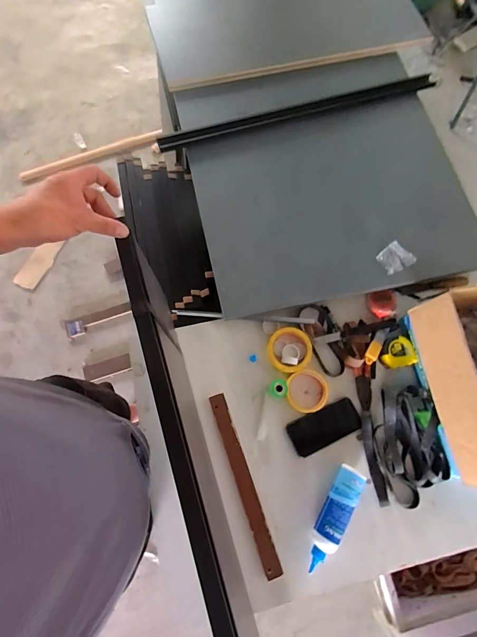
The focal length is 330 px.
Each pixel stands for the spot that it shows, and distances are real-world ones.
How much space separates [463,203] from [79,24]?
2430mm

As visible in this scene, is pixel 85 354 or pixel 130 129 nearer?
pixel 85 354

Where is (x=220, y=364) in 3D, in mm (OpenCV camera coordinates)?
(-41, 106, 759)

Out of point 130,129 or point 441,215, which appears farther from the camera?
point 130,129

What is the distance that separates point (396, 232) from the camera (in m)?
0.788

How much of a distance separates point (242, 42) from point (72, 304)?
49.90 inches

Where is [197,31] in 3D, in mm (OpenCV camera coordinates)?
(-145, -1017, 1177)

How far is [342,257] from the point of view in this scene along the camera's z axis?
2.671 feet

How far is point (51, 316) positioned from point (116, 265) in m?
0.374

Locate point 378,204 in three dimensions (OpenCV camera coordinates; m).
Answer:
(0.341, -0.278, 0.807)

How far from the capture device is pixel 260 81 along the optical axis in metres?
0.914

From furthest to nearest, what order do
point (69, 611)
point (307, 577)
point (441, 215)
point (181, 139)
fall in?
point (181, 139) → point (441, 215) → point (307, 577) → point (69, 611)

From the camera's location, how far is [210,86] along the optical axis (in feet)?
2.987

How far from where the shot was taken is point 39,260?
5.090ft

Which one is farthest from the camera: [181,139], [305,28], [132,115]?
[132,115]

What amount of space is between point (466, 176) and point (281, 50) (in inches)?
50.91

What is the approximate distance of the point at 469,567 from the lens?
0.819 metres

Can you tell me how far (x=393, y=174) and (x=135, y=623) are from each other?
5.560 ft

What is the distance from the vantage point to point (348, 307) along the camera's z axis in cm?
79.1

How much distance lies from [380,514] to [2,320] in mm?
1650

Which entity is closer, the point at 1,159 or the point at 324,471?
the point at 324,471

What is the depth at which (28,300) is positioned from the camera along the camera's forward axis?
1544 mm

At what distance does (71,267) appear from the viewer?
1.578 m
